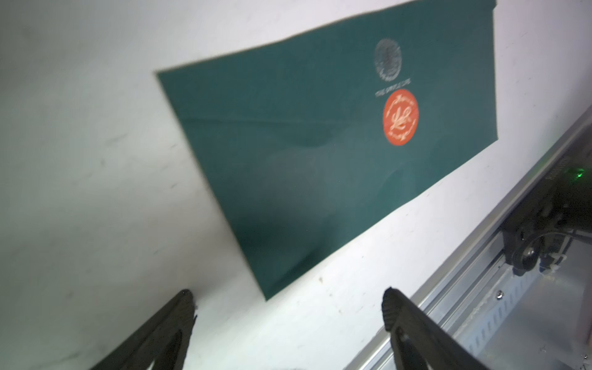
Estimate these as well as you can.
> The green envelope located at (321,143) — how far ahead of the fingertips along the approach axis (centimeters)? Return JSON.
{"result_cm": 4.3}
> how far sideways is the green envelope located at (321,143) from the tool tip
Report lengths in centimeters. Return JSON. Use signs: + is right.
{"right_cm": 1.5}
